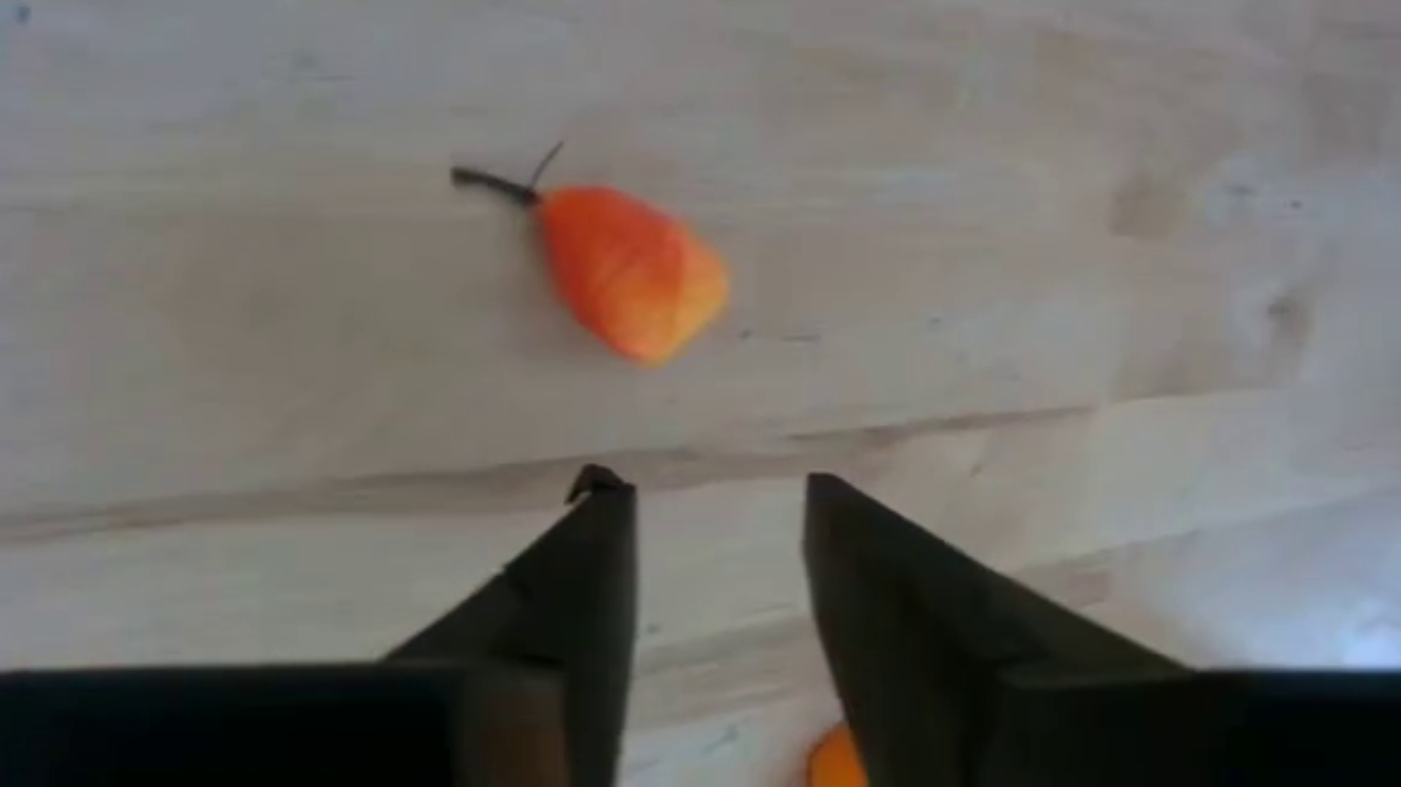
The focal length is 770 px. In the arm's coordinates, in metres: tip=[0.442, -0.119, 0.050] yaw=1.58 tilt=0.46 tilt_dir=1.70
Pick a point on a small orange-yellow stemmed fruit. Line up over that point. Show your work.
Small orange-yellow stemmed fruit: pixel (626, 269)
Going straight down, the gripper lands at: (588, 400)
Error right in the picture ≈ -0.001 m
Error up in the picture ≈ 0.029 m
Picture right, in the arm's axes = (cos(yaw), sin(yaw)) = (cos(1.58), sin(1.58)) = (-0.009, 1.000)
Picture up, in the arm's axes = (-sin(yaw), cos(yaw)) = (-1.000, -0.009)
Move = error right * picture right + error up * picture up = -0.001 * (-0.009, 1.000) + 0.029 * (-1.000, -0.009) = (-0.029, -0.001) m
New position = tip + move = (0.442, -0.119) + (-0.029, -0.001) = (0.413, -0.120) m
Distance to move = sqrt((-0.029)^2 + (-0.001)^2) = 0.029 m
Lined up already (within 0.02 m)? 0.029 >= 0.02, so no
